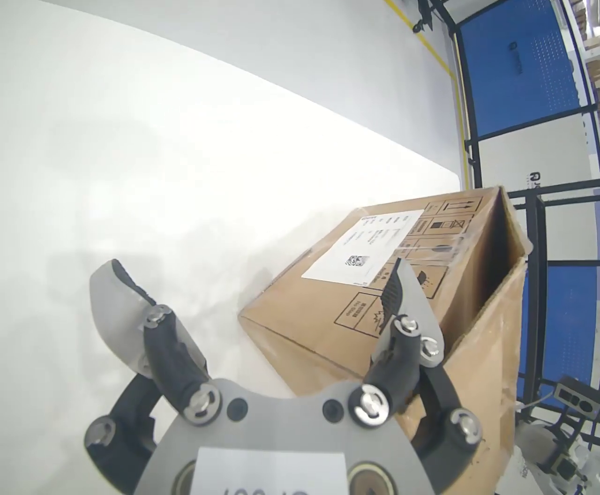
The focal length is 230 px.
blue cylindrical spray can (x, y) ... not found
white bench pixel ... column 141, row 164
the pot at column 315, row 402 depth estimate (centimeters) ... can't see any pot
